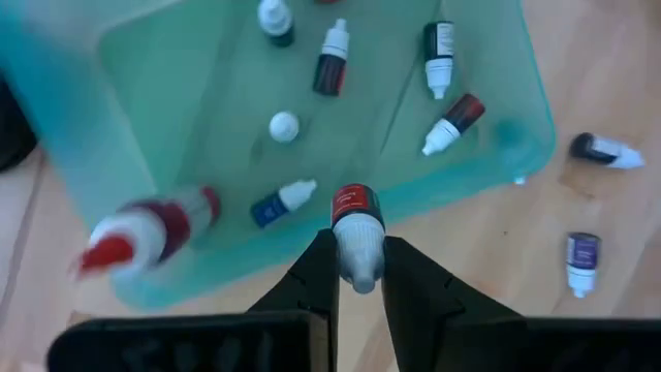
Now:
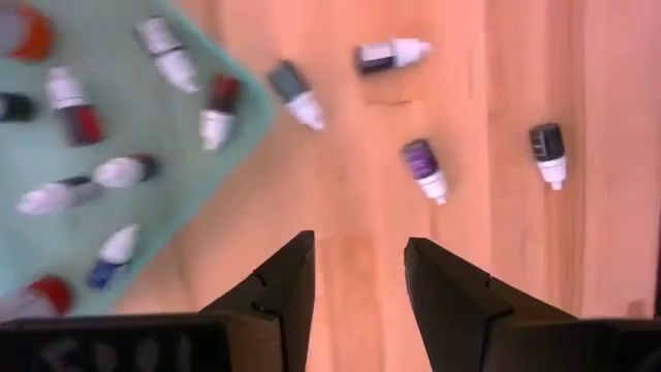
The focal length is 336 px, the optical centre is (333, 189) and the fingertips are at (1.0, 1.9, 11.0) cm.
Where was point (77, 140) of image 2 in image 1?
[321, 86]
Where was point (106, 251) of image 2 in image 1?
[284, 194]
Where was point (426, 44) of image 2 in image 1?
[643, 160]
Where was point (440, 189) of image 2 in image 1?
[587, 285]
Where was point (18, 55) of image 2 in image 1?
out of view
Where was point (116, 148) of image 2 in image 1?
[337, 107]
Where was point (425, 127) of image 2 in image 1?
[595, 225]
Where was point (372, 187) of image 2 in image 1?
[525, 252]
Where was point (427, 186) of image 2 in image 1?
[575, 276]
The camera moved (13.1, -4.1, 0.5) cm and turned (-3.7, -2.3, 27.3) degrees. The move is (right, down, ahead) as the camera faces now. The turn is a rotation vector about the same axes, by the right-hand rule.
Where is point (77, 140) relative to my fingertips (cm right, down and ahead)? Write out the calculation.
Match in image 1: (321, 86)
Lens distortion: small
Corrected for the turn = (321, 86) rotated by (3.7, 2.3, -27.3) degrees = (282, 77)
Parallax in x = 282 - 77 = 205 px
Pixels from centre = 282 - 333 = -51 px
Depth = (focal length * move right - pixels from centre * move ahead) / parallax = (336 * 13.1 - (-51) * 0.5) / 205 = (4401.6 - (-25.5)) / 205 = 4427.1 / 205 = 21.6 cm
Right of the camera ~ -16.7 cm
Down from the camera ~ -3.2 cm
Offset = (right, down, depth) - fingertips = (-16.7, -3.2, 21.6) - (1.0, 1.9, 11.0) = (-17.7, -5.1, 10.6) cm
Between the fingers? no
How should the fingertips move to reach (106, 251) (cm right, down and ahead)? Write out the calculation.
Match in image 1: (284, 194)
Lens distortion: small
Corrected for the turn = (284, 194) rotated by (3.7, 2.3, -27.3) degrees = (300, 192)
Parallax in x = 300 - 106 = 194 px
Pixels from centre = 300 - 333 = -33 px
Depth = (focal length * move right - pixels from centre * move ahead) / parallax = (336 * 13.1 - (-33) * 0.5) / 194 = (4401.6 - (-16.5)) / 194 = 4418.1 / 194 = 22.8 cm
Right of the camera ~ -15.6 cm
Down from the camera ~ 4.3 cm
Offset = (right, down, depth) - fingertips = (-15.6, 4.3, 22.8) - (1.0, 1.9, 11.0) = (-16.6, 2.4, 11.8) cm
Between the fingers? no
